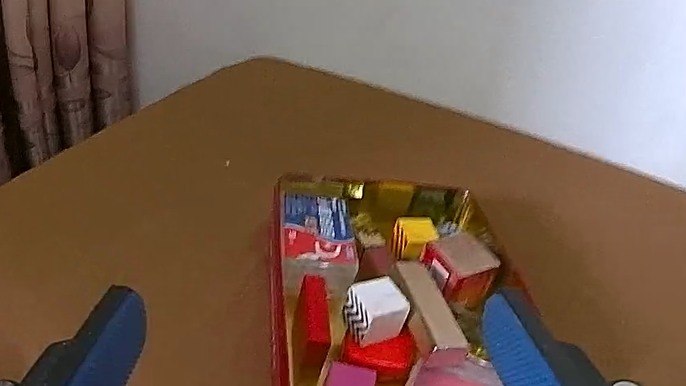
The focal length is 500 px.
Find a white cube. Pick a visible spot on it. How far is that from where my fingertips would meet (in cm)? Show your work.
Where the fingertips would meet: at (314, 276), depth ~ 13.1 cm
White cube: at (377, 308), depth ~ 31.4 cm
Ahead = object depth - fingertip depth = 31.4 - 13.1 = 18.3 cm
Right of the fingertips ~ 4.1 cm
Down from the fingertips ~ 7.1 cm
Total distance = sqrt(ahead**2 + right**2 + down**2) = sqrt(18.3**2 + 4.1**2 + 7.1**2) = 20.1 cm
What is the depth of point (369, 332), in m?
0.312
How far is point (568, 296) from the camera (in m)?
0.411
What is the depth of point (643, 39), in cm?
59.5
